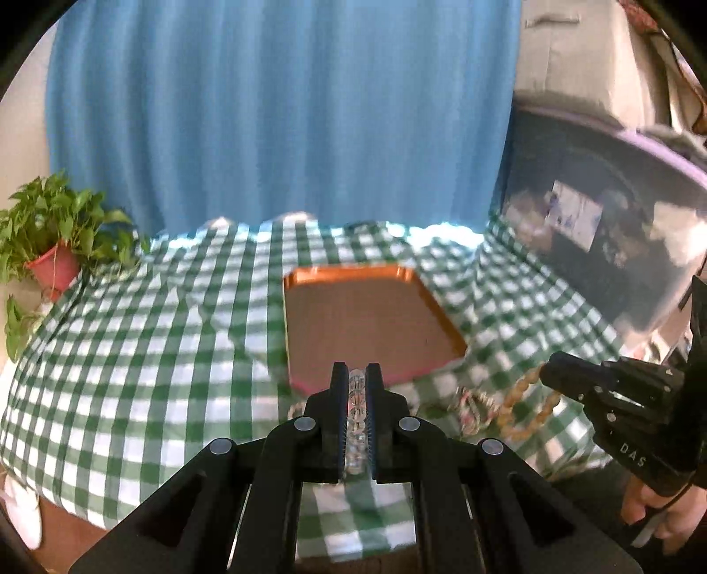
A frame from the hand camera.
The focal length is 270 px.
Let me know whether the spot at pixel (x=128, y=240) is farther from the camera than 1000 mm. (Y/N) N
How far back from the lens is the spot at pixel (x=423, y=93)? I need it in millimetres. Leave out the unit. 450
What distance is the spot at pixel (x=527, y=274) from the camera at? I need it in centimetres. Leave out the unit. 57.8
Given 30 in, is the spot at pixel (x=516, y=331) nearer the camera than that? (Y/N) Y
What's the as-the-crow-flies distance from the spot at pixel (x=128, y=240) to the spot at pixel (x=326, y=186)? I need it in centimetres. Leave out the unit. 49.6
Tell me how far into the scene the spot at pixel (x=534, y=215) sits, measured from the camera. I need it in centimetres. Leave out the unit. 58.2
